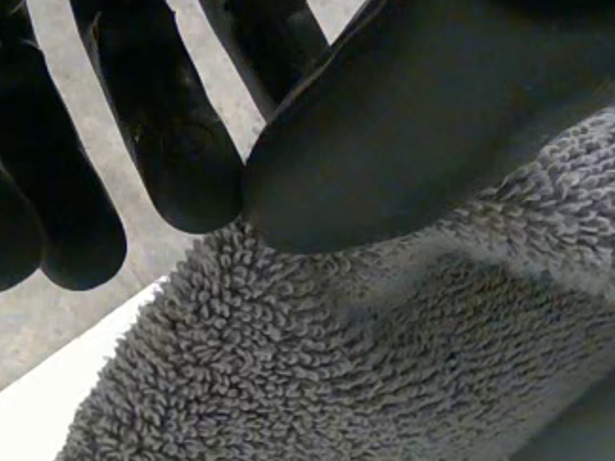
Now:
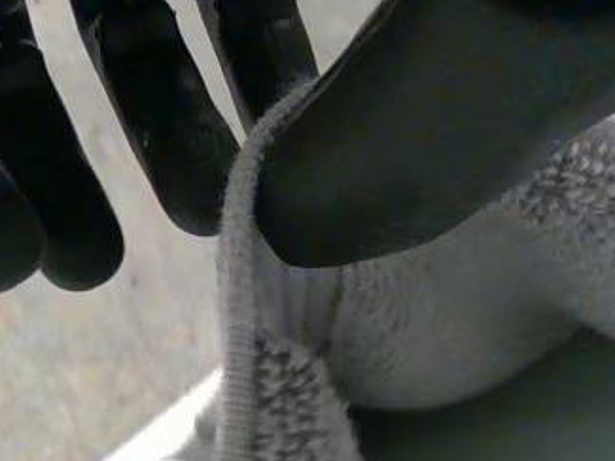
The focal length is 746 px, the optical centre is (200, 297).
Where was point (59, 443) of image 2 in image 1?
out of view
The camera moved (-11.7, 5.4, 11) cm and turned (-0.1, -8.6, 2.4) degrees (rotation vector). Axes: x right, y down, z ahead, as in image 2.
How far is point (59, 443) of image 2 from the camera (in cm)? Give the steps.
In image 1: out of view, so can't triangulate
Estimated depth ≈ 58.7 cm
